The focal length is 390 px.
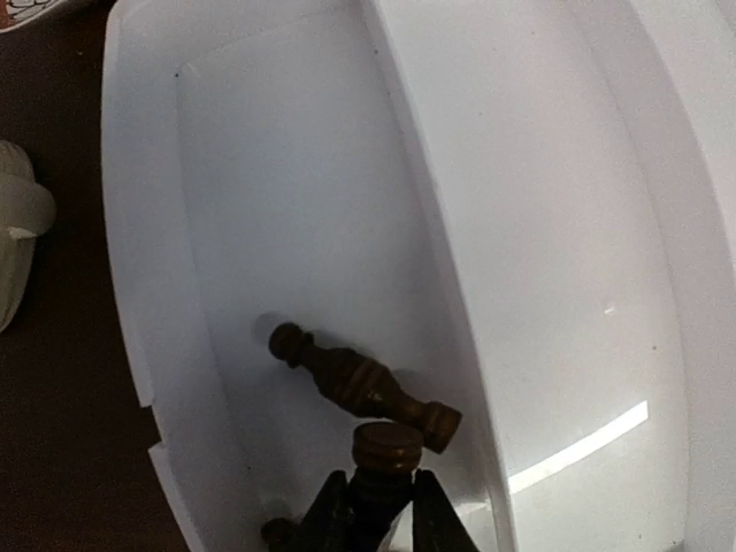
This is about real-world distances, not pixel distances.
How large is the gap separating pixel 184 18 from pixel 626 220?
0.17 meters

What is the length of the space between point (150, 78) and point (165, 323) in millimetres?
84

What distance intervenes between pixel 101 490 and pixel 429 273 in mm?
167

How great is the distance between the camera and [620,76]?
10.5 centimetres

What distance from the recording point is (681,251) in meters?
0.10

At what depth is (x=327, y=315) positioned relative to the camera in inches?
4.57

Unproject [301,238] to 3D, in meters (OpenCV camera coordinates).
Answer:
(-0.024, -0.015, 0.117)

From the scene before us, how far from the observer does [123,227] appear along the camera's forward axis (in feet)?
0.28

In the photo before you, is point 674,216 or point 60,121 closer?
point 674,216

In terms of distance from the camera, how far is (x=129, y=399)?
12.4 cm

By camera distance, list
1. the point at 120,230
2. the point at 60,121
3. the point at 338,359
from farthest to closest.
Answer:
the point at 60,121 → the point at 338,359 → the point at 120,230

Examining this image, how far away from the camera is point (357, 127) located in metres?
0.12

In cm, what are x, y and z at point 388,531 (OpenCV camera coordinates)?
(0.2, 6.3, 8.7)

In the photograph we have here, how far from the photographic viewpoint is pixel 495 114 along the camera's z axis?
11.4 cm

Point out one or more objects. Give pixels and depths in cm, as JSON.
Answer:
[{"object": "tray", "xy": [127, 288], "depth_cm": 8.2}]

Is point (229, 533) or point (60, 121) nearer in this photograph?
point (229, 533)

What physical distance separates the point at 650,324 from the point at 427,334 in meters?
0.08

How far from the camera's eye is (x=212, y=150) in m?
0.12
